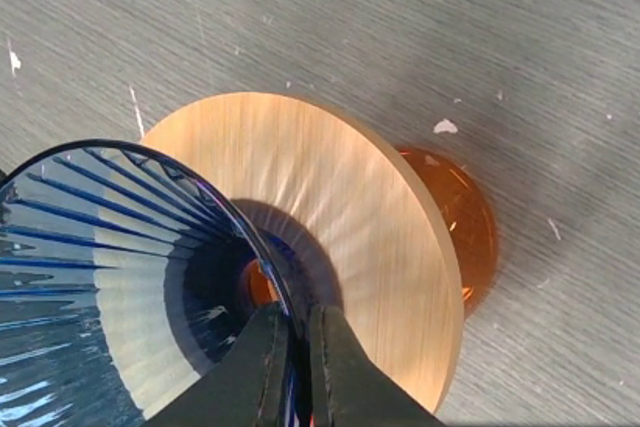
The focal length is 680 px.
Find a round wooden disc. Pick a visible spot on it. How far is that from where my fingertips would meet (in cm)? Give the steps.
Where the fingertips would meet: pixel (297, 319), depth ≈ 14.9 cm
Round wooden disc: pixel (316, 178), depth ≈ 17.7 cm
Forward = object depth − fingertip depth = 17.7 − 14.9 = 2.8 cm
Right of the fingertips ≈ 0.5 cm
Down from the fingertips ≈ -3.4 cm
Total distance = √(forward² + right² + down²) = √(2.8² + 0.5² + (-3.4)²) = 4.4 cm
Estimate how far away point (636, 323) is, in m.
0.277
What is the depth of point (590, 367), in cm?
28.8
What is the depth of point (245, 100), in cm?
18.4
